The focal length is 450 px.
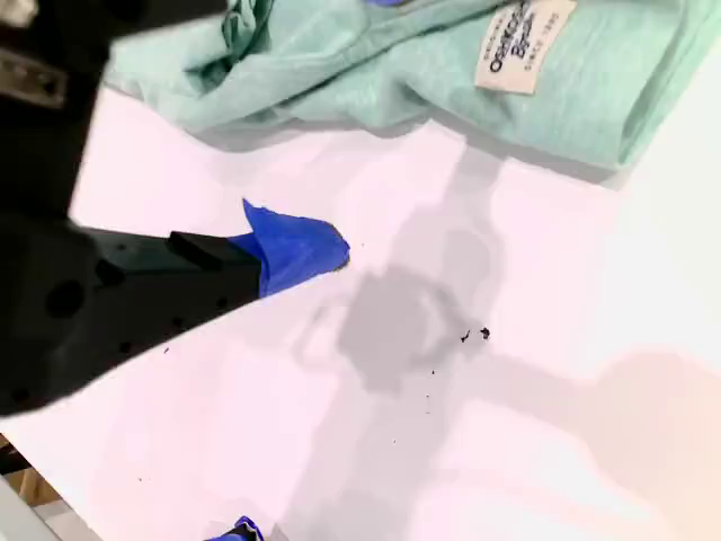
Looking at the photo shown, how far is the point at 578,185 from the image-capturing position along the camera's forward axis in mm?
101
